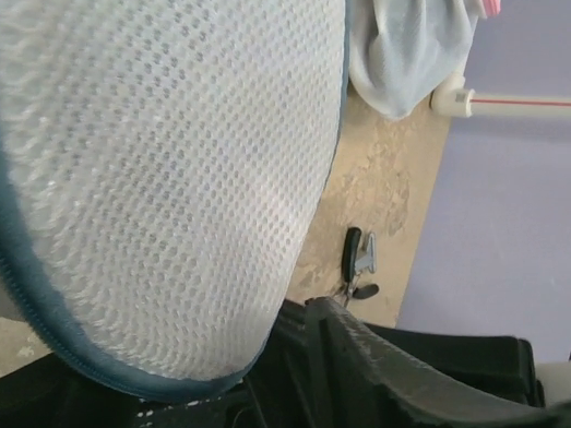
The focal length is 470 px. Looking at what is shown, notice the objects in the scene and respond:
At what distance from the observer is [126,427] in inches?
4.44

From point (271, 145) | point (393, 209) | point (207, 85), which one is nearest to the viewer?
point (207, 85)

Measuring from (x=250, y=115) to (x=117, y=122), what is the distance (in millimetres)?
36

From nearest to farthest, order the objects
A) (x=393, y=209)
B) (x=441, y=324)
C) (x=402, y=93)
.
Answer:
1. (x=402, y=93)
2. (x=393, y=209)
3. (x=441, y=324)

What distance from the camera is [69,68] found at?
0.074 m

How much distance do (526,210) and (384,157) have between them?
24.8 cm

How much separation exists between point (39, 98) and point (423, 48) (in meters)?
0.329

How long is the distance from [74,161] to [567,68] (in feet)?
2.394

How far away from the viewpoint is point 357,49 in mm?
348

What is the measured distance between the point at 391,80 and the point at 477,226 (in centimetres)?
39.1

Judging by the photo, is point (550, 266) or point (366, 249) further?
point (550, 266)

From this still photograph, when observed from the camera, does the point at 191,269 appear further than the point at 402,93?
No

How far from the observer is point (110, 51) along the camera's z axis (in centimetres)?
7.9

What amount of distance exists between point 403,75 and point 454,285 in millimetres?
409

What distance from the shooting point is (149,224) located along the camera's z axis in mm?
91

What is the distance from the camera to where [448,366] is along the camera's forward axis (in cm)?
17.8

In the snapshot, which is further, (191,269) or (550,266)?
(550,266)

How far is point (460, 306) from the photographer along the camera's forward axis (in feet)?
2.186

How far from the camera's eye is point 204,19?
0.312ft

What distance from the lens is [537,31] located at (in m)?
0.677

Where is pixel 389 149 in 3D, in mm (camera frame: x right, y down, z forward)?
(115, -72, 534)

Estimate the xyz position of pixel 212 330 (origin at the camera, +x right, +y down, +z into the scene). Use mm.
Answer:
(-17, 27, 108)

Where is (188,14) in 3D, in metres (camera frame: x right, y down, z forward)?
(-0.019, -0.039, 0.091)
